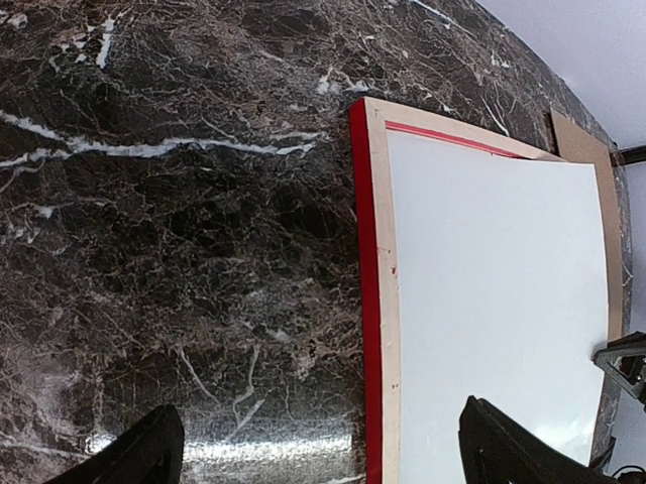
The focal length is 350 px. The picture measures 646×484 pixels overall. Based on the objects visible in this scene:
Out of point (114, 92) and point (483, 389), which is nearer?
point (114, 92)

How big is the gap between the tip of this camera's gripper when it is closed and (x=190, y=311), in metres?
0.11

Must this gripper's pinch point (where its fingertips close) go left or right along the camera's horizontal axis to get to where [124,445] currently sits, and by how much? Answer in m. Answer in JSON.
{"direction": "left", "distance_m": 0.048}

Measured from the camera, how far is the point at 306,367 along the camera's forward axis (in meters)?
0.20

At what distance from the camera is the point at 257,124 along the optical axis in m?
0.20

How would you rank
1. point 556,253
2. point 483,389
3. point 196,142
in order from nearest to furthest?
point 196,142 < point 483,389 < point 556,253

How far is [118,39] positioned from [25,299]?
0.16m

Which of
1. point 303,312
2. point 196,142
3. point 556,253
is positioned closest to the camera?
point 196,142

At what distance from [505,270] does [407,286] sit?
11.3cm

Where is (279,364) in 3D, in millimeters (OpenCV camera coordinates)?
(-21, 71, 195)

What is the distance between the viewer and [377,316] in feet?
0.68

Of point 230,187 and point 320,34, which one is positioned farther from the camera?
point 320,34

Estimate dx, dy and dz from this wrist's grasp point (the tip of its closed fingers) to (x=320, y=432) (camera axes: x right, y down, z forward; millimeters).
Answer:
(2, 69, 110)

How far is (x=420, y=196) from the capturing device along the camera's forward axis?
241 millimetres

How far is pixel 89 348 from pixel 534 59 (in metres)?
0.60

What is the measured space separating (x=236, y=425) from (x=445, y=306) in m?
0.17

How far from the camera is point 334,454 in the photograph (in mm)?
206

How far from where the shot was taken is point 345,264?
0.720 ft

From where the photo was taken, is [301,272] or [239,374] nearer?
[239,374]

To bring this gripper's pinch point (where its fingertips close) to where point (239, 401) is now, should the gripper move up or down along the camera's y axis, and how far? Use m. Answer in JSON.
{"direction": "down", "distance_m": 0.037}

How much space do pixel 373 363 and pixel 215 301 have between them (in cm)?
10.6

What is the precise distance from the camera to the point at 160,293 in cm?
17.0

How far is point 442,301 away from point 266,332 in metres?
0.13

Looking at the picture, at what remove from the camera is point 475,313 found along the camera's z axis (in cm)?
25.6

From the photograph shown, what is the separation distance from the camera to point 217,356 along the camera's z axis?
0.18 meters

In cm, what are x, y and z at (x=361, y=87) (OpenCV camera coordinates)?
(3.5, -11.5, 23.6)

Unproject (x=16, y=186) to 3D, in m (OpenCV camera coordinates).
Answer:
(-0.160, -0.031, 0.136)
